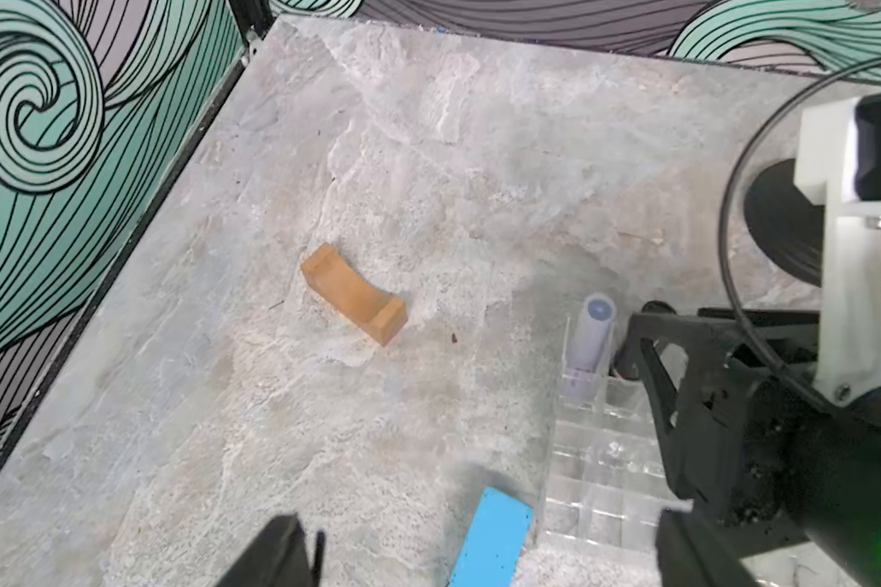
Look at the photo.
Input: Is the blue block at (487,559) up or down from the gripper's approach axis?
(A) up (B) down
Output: (B) down
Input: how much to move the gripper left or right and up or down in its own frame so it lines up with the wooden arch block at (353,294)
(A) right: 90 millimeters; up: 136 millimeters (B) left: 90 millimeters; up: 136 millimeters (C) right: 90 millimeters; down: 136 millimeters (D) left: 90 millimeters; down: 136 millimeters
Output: (D) left: 90 millimeters; down: 136 millimeters
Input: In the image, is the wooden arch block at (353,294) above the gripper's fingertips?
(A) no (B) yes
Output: (B) yes
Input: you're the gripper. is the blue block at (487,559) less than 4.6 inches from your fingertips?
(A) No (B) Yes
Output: (A) No
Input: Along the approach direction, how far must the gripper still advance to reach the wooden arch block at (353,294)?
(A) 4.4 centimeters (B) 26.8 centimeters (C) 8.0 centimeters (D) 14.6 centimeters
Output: (B) 26.8 centimeters
